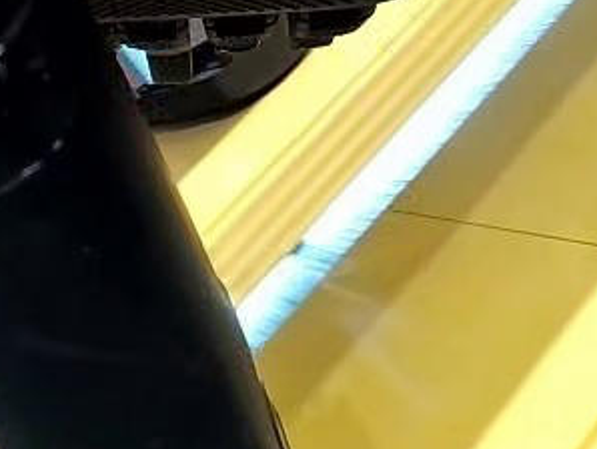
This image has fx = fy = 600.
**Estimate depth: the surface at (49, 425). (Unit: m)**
The depth is 0.062 m.

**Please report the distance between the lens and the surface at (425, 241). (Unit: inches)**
Depth: 29.9 in.

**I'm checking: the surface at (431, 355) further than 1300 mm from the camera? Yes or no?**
no

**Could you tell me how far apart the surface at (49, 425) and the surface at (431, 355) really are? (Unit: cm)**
Around 60.0 cm, point to point.

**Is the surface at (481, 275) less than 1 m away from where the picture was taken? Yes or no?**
yes

